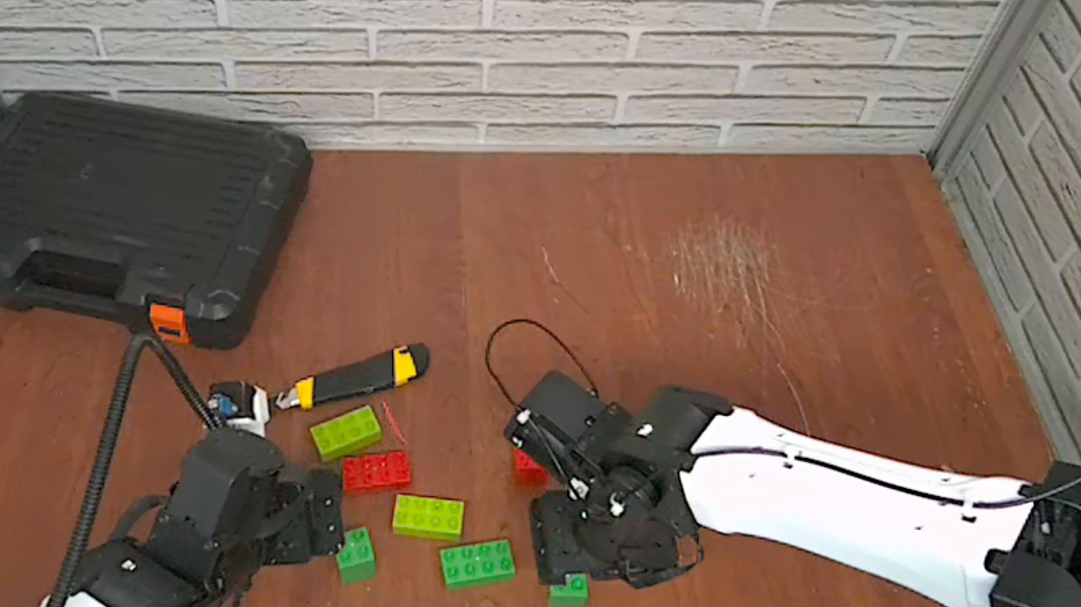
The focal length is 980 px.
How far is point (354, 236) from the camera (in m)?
1.151
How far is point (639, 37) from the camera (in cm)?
115.3
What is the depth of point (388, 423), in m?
0.987
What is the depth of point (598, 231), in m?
1.158
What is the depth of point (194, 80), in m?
1.196
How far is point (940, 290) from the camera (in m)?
1.112
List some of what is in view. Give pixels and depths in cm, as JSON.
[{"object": "lime green long lego brick", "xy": [345, 434], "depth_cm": 96.9}, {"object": "red long lego brick", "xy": [360, 473], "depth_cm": 94.0}, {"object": "dark green long lego brick", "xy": [474, 567], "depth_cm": 88.6}, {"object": "yellow black utility knife", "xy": [400, 365], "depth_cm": 102.3}, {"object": "black plastic tool case", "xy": [179, 225], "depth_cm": 105.7}]
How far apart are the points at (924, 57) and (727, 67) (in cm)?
22.9
